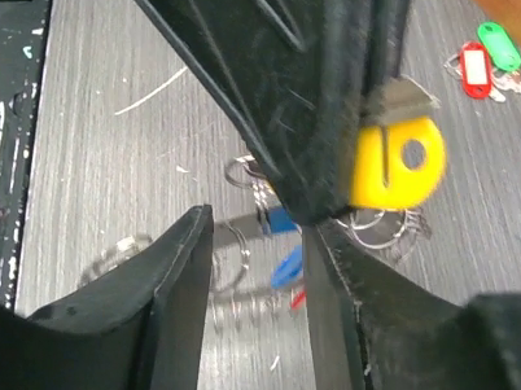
Operator: Using only one horizontal arrow key, which one, right or left, walks a crosshair from the green-tagged key at x=495, y=45 onto the yellow-tagged key at x=398, y=160?
Robot: left
Operator: If the arm carries something sideways from the yellow-tagged key at x=398, y=160 to the green-tagged key at x=495, y=45, which direction does it move across the picture, right or left?
Robot: right
Operator: Rebuilding this photo as paper cutout layers, should the yellow-tagged key at x=398, y=160 be placed in front of the red-tagged key at x=474, y=74?
Robot: yes
Operator: If y increases upward from the bottom of the image, is the y of the yellow-tagged key at x=398, y=160 minus the y of the green-tagged key at x=495, y=45 positive or negative?
Robot: negative
